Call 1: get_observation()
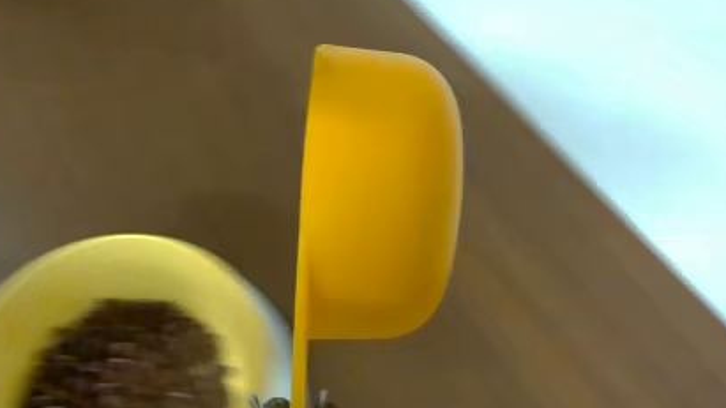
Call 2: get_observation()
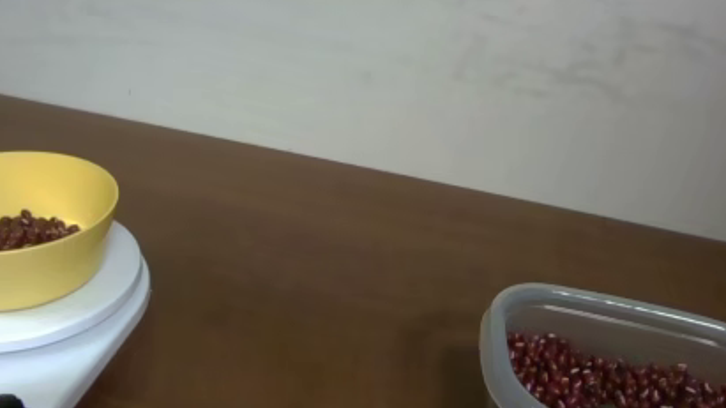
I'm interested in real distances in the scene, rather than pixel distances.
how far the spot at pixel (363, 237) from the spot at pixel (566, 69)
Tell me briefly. roughly 25.7 centimetres
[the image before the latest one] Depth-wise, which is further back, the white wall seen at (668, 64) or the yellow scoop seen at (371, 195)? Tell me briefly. The white wall, I'd say.
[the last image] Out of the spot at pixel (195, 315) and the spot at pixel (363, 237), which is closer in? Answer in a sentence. The spot at pixel (195, 315) is nearer.
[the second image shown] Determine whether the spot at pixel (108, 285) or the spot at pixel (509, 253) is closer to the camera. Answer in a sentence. I'd say the spot at pixel (108, 285).
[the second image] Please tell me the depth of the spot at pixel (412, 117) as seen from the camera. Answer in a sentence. Its depth is about 60.9 centimetres.
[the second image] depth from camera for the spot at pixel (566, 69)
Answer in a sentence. Its depth is about 56.9 centimetres.
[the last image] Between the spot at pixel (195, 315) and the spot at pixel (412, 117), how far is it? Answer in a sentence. They're about 33.0 centimetres apart.
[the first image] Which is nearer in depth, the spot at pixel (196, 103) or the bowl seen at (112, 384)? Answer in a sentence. The bowl seen at (112, 384) is closer to the camera.
